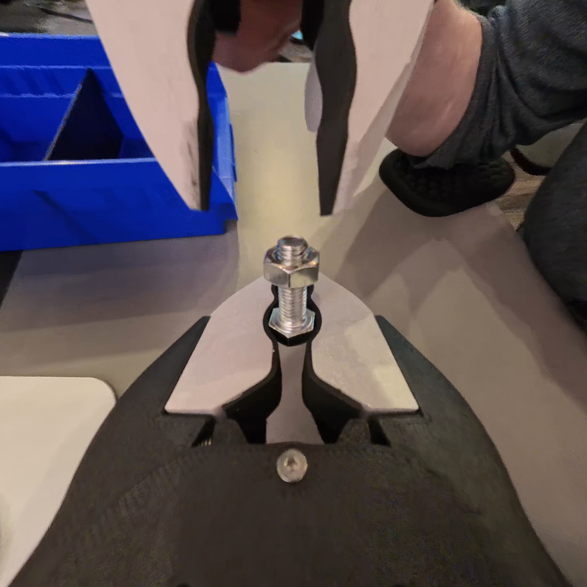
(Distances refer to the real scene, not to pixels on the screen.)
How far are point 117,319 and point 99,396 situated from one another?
0.07 metres

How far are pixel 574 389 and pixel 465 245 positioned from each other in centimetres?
17.1

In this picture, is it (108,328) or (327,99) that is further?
(108,328)

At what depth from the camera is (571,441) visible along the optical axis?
207 millimetres

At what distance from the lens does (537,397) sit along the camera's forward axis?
222 mm

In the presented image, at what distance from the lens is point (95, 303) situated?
23.5 centimetres

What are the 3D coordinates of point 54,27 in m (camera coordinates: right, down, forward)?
(-2.027, -2.255, 2.087)

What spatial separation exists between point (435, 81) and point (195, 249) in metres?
0.29

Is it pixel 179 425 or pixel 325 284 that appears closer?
pixel 179 425

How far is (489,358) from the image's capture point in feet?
0.78

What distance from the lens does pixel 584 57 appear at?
0.21 m

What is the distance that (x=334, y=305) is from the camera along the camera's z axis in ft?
0.33

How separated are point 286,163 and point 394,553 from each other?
382 millimetres

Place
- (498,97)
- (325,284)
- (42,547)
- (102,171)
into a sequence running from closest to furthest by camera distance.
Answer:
(42,547)
(325,284)
(102,171)
(498,97)

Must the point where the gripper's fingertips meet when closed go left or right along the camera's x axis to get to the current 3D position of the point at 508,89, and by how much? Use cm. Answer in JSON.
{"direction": "right", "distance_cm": 21.3}

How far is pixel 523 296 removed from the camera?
27.1 centimetres

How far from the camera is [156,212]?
0.764 ft

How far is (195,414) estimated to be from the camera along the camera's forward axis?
0.06 m

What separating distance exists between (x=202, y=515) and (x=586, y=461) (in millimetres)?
316

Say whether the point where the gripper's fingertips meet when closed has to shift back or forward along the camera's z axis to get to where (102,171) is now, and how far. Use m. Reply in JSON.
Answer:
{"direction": "forward", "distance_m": 0.041}

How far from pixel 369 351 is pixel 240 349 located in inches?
1.64

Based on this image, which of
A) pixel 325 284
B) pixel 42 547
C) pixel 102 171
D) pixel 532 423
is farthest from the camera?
pixel 532 423

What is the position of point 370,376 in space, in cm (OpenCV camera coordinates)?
(2.2, 2.4, 7.1)

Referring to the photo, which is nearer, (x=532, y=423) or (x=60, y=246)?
(x=532, y=423)

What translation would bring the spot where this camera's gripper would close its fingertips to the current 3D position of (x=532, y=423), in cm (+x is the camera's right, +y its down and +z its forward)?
(20.6, 12.3, 6.9)

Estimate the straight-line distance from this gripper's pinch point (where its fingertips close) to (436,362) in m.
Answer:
0.18

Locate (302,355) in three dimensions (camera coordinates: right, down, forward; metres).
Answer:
(0.008, 0.057, 0.226)
